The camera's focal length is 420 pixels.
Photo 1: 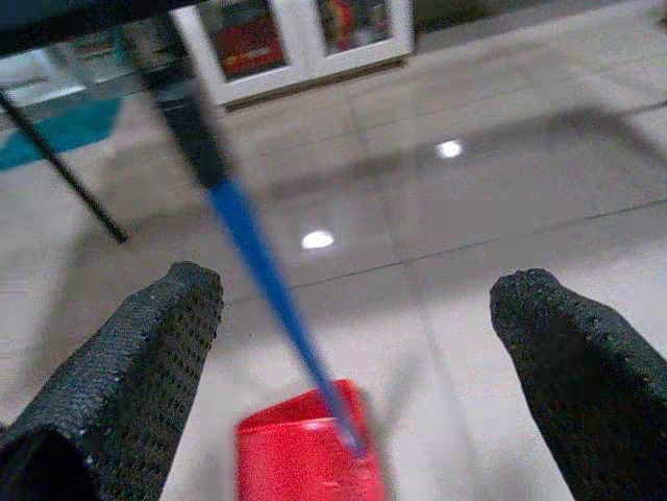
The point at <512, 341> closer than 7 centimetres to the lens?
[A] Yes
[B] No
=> B
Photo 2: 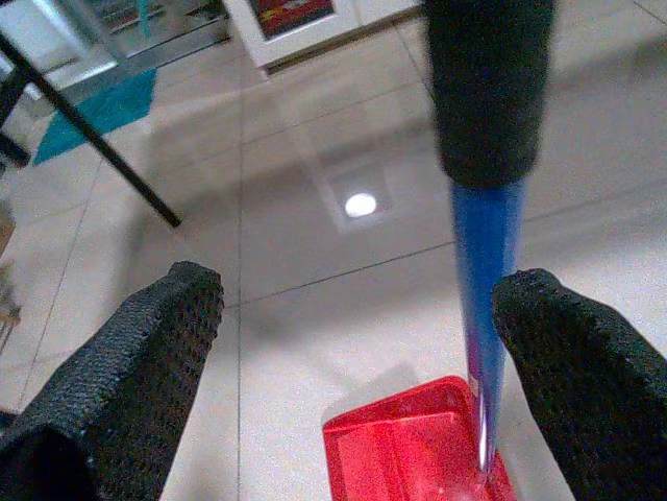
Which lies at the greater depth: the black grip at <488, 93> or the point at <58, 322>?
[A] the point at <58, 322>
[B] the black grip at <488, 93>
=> A
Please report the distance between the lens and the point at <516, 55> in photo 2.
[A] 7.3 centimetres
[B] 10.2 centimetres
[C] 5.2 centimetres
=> A
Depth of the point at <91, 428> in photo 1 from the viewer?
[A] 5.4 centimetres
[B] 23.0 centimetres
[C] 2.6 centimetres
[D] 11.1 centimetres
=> A
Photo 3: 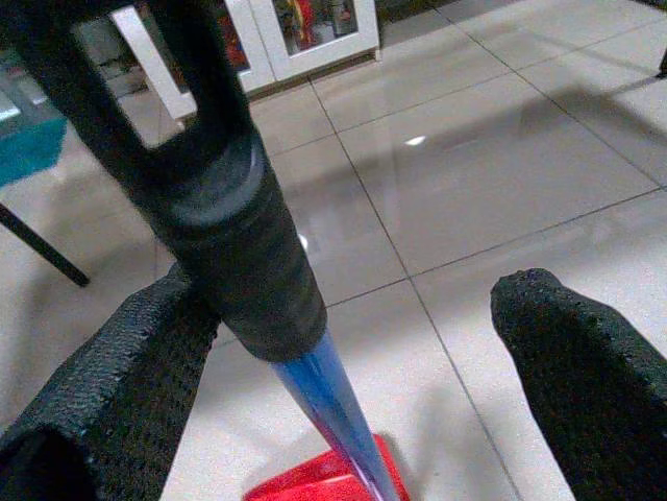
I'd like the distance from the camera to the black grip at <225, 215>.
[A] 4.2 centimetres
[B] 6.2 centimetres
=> B
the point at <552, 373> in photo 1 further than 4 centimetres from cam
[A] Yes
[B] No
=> A
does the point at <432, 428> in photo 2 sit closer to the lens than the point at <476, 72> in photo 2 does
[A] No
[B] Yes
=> A
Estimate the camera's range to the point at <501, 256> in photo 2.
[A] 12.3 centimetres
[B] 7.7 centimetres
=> A
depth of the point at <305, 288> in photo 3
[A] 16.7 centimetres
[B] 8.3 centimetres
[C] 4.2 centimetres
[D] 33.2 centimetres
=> B
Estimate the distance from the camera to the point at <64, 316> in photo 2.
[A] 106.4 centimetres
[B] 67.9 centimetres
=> A
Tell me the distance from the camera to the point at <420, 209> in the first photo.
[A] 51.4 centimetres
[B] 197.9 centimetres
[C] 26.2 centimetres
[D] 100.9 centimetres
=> D
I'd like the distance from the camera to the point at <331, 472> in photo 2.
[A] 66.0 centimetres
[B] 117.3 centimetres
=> A
